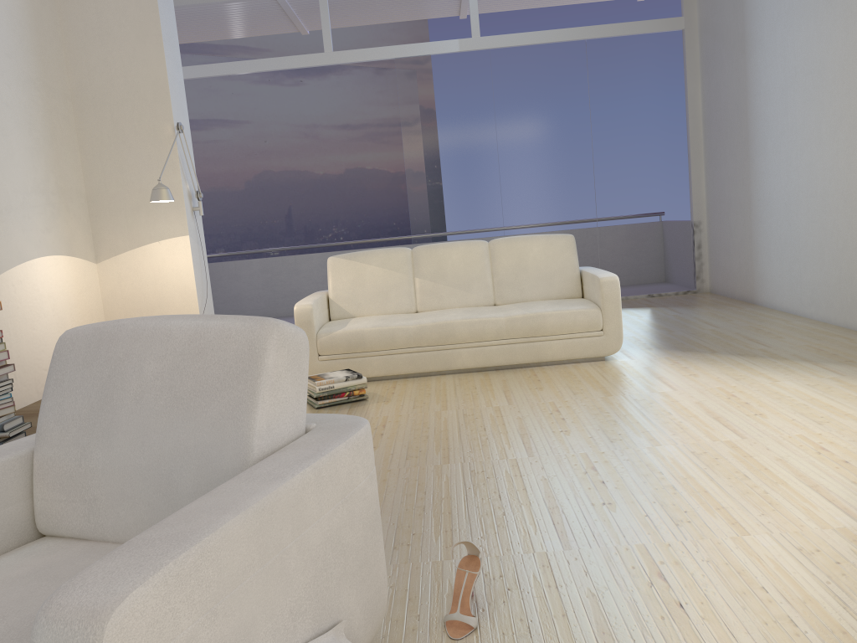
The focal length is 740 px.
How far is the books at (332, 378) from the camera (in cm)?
448.5
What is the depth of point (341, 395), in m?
4.491
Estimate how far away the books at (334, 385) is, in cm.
449.2
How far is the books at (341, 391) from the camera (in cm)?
449.6
